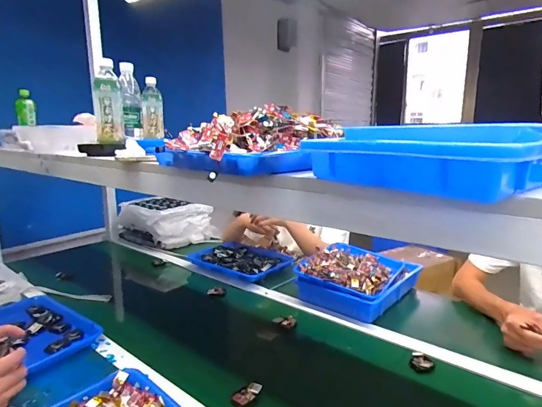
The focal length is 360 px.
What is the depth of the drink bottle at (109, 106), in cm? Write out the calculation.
Opposite edges: (104, 57), (111, 143)
Real span ≈ 19.5 cm
Apparent span = √((111 - 104)² + (143 - 57)²) = 86 px
Depth = focal length · real span / apparent span = 360 · 19.5 / 86 = 81.6 cm
